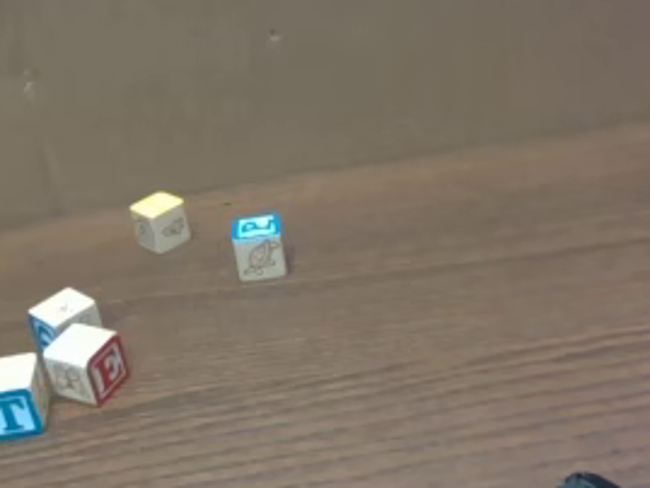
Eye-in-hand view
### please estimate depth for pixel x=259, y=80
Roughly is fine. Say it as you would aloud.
sixty centimetres

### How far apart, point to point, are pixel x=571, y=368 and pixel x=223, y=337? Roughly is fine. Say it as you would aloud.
eighteen centimetres

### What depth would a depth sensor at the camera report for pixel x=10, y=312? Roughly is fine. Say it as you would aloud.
fifty centimetres

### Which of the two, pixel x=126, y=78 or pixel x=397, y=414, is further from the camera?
pixel x=126, y=78

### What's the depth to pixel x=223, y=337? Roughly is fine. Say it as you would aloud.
forty-five centimetres

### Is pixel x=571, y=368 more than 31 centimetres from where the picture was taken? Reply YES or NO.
YES

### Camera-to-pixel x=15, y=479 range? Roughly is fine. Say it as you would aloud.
thirty-six centimetres

